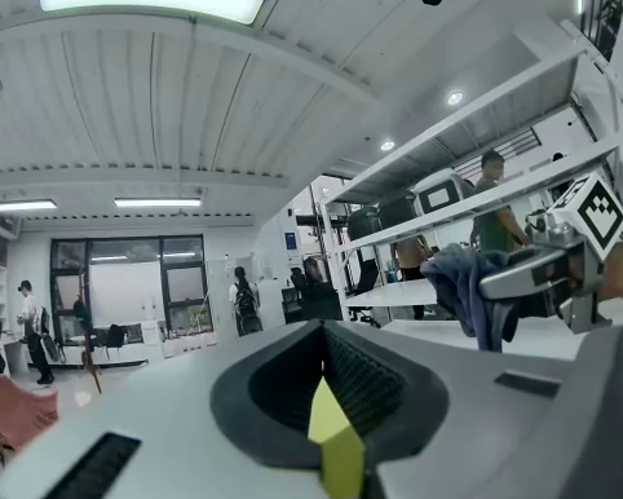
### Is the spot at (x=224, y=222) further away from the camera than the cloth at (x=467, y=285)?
yep

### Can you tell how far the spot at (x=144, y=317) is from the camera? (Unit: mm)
2937 millimetres

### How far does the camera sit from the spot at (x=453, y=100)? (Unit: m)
3.748 metres

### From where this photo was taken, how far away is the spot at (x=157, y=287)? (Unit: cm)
355.7 centimetres

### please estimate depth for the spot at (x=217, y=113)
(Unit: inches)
61.3 inches

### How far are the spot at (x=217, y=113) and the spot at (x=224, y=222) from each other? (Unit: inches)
121.7 inches

